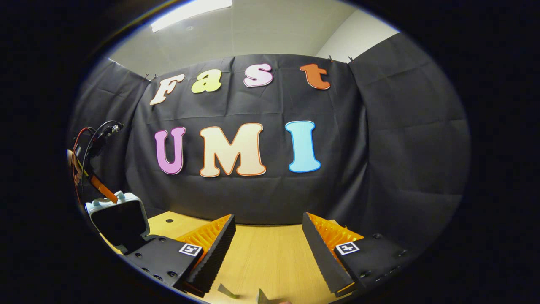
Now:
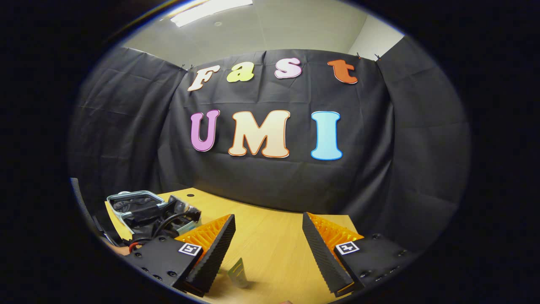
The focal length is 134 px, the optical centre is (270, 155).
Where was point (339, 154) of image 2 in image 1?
[317, 165]
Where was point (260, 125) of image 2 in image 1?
[231, 141]
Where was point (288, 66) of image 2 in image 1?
[258, 73]
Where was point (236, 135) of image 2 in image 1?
[207, 154]
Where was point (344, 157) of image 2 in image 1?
[322, 167]
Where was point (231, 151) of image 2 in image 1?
[203, 172]
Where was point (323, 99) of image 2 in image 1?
[296, 107]
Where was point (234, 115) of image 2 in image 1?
[202, 132]
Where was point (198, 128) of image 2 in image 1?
[163, 148]
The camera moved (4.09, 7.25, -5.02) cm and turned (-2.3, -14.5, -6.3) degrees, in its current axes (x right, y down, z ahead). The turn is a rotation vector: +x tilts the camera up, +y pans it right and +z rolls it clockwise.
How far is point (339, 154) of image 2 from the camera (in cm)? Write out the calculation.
In image 1: (317, 165)
Lens distortion: too large to triangulate
Depth ≈ 66.1 cm
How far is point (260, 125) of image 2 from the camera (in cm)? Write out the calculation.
In image 1: (231, 141)
Lens distortion: small
Without the rotation = (231, 141) rotated by (2.3, 14.5, 6.3) degrees = (268, 134)
Shift in y = 134 - 125 = 9 px, too small to triangulate
Depth ≈ 76.1 cm
